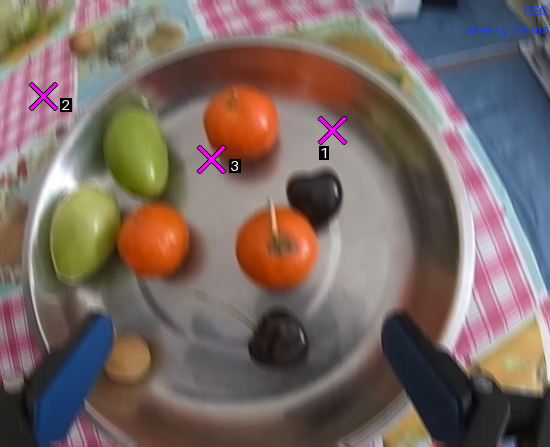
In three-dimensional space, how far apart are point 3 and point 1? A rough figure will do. distance from point 3 to point 1 is roughly 7 centimetres
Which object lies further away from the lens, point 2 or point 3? Comparing point 2 with point 3, the object at greater depth is point 2.
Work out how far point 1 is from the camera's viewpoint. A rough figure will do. From the viewpoint of this photo, point 1 is 18 centimetres away.
